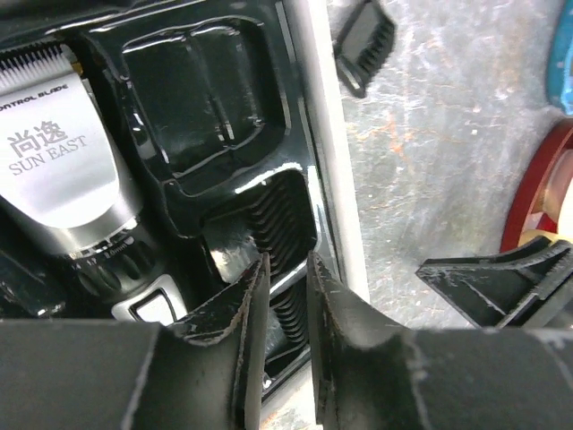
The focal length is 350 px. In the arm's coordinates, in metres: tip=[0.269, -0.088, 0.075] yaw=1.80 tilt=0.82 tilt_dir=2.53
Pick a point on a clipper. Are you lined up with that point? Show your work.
Clipper: at (68, 190)
Going straight down, the gripper lands at: (262, 245)
Offset right in the image ≈ -0.071 m
Offset up in the image ≈ 0.040 m
Image right, in the arm's axes = (cos(yaw), sin(yaw)) = (cos(1.80), sin(1.80)) = (-0.227, 0.974)
Image up, in the arm's axes = (-sin(yaw), cos(yaw)) = (-0.974, -0.227)
Move = offset right × image right + offset up × image up = -0.071 × (-0.227, 0.974) + 0.040 × (-0.974, -0.227) = (-0.023, -0.078) m
New position = tip + move = (0.269, -0.088) + (-0.023, -0.078) = (0.246, -0.166) m
Length of the move = √((-0.023)² + (-0.078)²) = 0.081 m
Lined up (within 0.02 m)? 0.081 ≥ 0.02, so no
